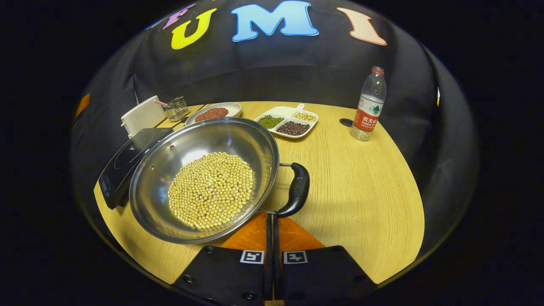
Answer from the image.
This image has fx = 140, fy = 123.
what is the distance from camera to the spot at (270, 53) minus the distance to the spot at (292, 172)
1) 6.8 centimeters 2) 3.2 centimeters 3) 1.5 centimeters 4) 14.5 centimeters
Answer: 4) 14.5 centimeters
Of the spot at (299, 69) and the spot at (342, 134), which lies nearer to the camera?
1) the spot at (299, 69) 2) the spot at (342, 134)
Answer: 2) the spot at (342, 134)
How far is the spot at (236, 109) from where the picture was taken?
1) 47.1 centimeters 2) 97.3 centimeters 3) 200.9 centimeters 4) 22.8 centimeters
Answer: 1) 47.1 centimeters
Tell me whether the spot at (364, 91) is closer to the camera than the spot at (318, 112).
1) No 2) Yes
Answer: 2) Yes
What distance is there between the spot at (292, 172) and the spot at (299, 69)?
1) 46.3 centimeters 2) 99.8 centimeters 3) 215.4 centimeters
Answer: 1) 46.3 centimeters
